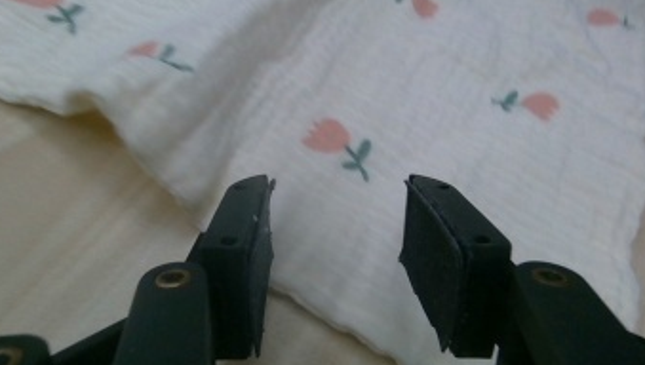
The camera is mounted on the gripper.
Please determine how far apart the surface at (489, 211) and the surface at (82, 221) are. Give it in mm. 138 mm.
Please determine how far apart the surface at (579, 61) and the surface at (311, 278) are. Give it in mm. 182 mm.
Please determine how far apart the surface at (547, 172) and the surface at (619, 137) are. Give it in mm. 49 mm.
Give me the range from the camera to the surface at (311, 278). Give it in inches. 5.1 in.
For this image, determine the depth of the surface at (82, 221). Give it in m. 0.120 m.
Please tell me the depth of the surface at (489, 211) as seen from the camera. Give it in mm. 155 mm.
